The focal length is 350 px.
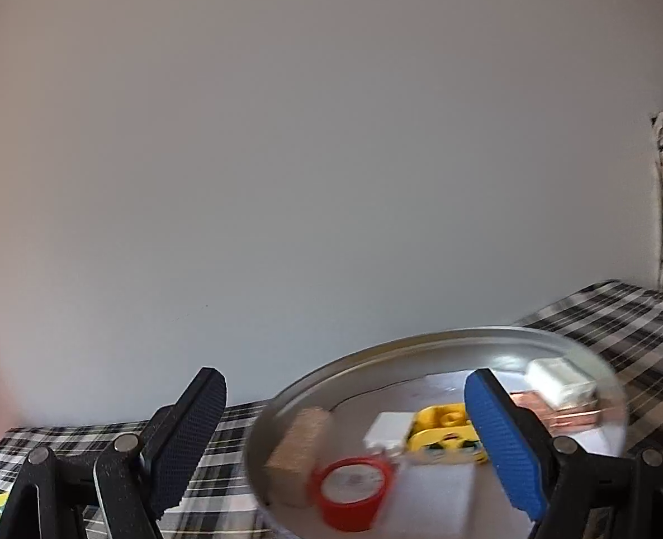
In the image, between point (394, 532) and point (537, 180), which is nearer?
point (394, 532)

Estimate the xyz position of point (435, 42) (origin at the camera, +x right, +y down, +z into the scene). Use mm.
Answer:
(140, -316, 385)

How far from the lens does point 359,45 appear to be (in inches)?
14.95

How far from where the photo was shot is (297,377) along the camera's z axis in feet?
1.39

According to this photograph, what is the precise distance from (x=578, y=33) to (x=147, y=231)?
790 mm

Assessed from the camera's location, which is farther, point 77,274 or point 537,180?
point 537,180

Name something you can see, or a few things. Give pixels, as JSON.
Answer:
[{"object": "red ring", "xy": [353, 492]}]

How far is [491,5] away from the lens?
37.9 cm

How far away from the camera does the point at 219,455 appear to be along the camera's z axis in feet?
0.99

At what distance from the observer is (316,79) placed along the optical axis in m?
0.38

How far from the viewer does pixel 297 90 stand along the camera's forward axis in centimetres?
38.4

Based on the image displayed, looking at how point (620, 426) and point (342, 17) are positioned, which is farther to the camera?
point (342, 17)

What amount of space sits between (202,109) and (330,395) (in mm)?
365

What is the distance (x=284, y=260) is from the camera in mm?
409

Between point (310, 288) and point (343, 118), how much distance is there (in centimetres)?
21.3

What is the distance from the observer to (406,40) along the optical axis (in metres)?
0.38

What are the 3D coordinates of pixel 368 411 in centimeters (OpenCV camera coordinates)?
(3.5, 13.6, 31.1)

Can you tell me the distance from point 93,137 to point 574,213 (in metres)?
0.72
